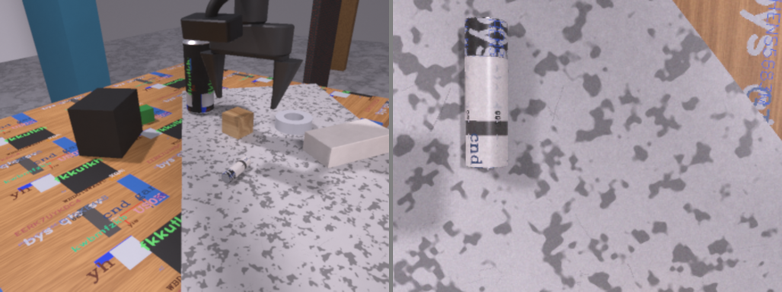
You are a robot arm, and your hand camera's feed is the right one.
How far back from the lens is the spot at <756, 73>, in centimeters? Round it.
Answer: 16 centimeters
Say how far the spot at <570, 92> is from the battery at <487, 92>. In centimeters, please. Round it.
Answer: 3 centimeters
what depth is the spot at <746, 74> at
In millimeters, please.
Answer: 164 millimeters
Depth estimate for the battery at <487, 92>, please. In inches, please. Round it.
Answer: 6 inches
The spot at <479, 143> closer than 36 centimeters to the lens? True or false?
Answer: True
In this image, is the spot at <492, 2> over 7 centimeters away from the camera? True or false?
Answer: True
